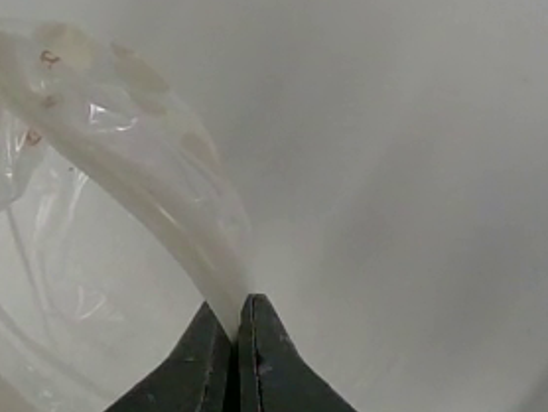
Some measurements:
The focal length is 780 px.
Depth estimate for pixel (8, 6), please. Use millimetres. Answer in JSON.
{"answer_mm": 399}
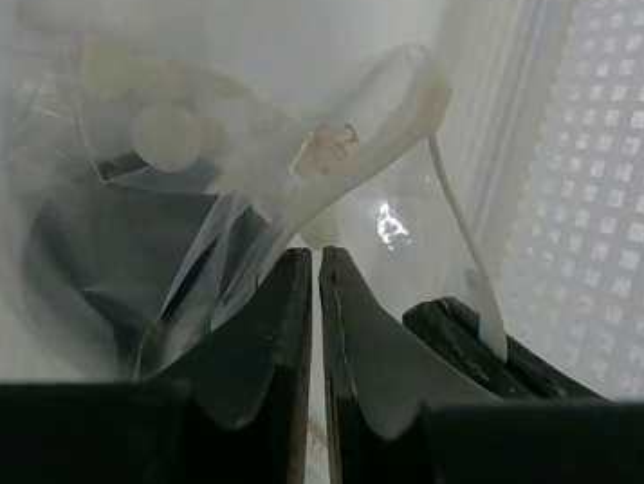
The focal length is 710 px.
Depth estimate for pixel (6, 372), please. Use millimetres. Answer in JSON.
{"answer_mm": 205}
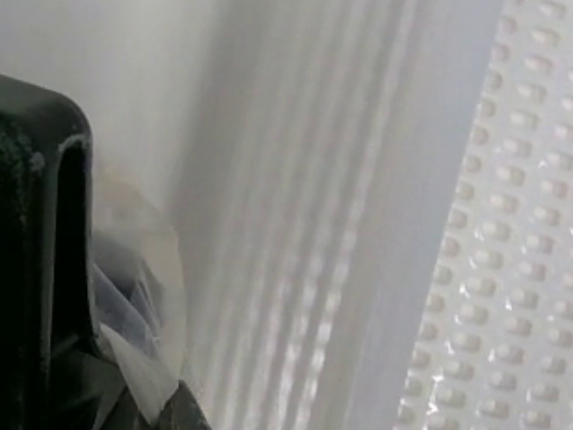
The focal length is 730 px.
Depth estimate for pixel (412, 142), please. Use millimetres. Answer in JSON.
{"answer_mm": 256}
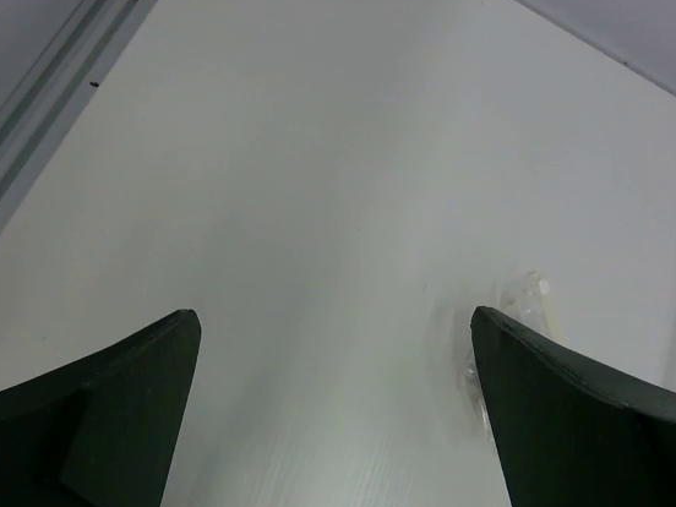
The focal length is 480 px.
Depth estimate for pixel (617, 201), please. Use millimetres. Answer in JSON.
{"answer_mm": 581}
